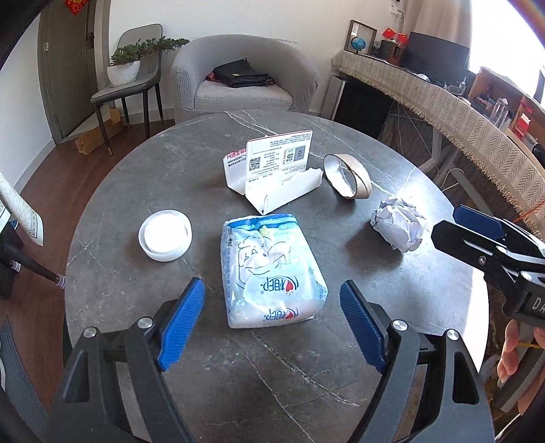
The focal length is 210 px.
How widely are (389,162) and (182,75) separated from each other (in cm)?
86.9

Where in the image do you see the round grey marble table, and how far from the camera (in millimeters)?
(191, 164), 204 millimeters

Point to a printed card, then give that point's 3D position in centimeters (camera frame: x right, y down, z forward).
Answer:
(273, 170), at (0.2, -4.8, 17.9)

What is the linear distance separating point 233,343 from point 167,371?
0.148 ft

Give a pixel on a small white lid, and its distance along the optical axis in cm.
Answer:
(165, 235), 12.9 cm

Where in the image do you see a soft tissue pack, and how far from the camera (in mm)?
[269, 269], 118 mm

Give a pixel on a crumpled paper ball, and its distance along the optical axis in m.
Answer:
[399,225], 0.147 m

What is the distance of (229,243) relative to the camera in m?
0.13

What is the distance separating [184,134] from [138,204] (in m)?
0.13

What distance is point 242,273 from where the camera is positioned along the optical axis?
0.12 meters

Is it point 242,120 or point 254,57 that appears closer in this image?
point 242,120

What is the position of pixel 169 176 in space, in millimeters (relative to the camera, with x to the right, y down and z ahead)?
(-101, -49, 188)

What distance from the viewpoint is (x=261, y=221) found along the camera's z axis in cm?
14.3

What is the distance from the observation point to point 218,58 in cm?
97.1

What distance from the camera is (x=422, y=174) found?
285 mm

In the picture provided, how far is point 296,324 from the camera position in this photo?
0.12 meters

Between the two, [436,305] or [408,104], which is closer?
[436,305]

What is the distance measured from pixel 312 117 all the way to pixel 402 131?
1.39 meters

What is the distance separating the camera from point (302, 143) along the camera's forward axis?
0.18 metres

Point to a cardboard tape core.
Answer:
(347, 176)

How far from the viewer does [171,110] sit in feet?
4.32

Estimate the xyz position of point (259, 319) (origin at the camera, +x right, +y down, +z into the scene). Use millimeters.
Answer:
(-6, 49, 103)
